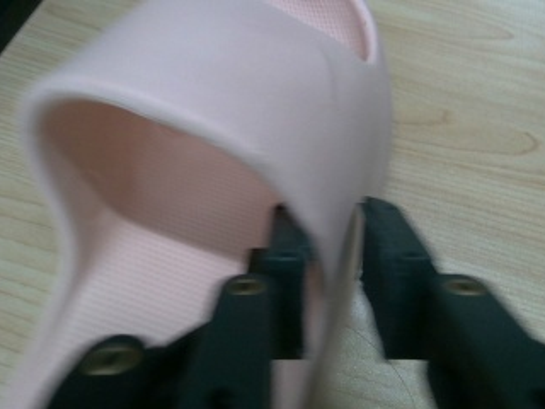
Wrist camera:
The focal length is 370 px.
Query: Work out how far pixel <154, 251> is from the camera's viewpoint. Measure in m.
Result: 0.134
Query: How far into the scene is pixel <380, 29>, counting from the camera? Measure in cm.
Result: 18.7
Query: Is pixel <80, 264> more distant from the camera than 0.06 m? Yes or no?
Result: yes
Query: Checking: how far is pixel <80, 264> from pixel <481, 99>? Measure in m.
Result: 0.186
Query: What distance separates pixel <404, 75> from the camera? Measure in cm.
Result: 17.7
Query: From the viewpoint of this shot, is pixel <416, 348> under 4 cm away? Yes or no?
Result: no
